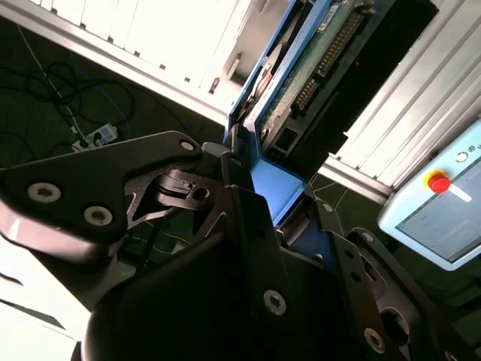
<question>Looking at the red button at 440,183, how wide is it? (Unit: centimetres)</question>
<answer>3.0 cm or so.</answer>
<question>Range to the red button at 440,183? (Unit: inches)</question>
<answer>18.2 in, roughly.</answer>
